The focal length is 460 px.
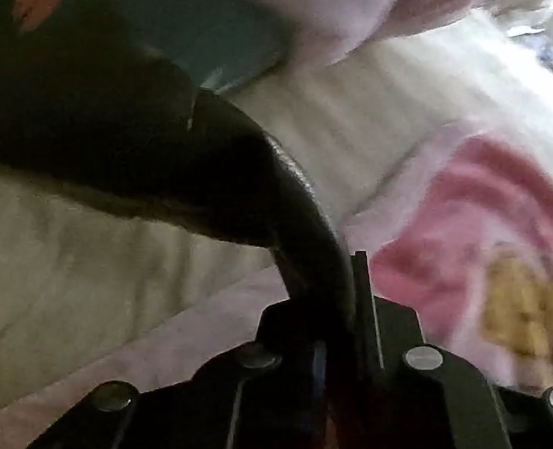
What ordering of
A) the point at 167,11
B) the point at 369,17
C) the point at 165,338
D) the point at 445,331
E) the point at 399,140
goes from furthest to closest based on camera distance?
the point at 399,140
the point at 369,17
the point at 445,331
the point at 167,11
the point at 165,338

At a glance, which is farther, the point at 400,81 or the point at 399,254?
the point at 400,81

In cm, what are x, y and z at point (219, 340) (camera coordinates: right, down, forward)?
(-3.5, 7.0, 27.1)

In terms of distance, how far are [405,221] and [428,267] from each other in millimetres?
57

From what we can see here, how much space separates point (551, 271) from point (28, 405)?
532mm

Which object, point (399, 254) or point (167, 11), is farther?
point (399, 254)

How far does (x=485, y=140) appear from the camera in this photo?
1.942 ft

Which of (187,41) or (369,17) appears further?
(369,17)

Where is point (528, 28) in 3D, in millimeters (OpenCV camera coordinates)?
(1340, -1031, 2041)

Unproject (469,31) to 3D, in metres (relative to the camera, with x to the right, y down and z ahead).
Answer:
(0.547, -0.546, 1.154)

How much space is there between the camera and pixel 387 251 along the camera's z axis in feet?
1.278

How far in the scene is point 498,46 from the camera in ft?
4.002

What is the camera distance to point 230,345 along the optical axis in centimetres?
27.2

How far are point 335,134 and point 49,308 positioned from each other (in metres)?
0.352

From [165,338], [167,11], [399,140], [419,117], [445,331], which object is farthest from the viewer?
[419,117]

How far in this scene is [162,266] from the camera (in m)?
0.296

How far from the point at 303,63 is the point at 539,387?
40.0 cm

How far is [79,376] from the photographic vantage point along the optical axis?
0.217 m

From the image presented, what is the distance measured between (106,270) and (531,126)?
91.2 centimetres

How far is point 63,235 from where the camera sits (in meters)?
0.270

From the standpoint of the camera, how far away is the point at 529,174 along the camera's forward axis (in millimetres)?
587

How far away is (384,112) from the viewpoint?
0.573 meters

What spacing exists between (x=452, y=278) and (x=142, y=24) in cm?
33.6
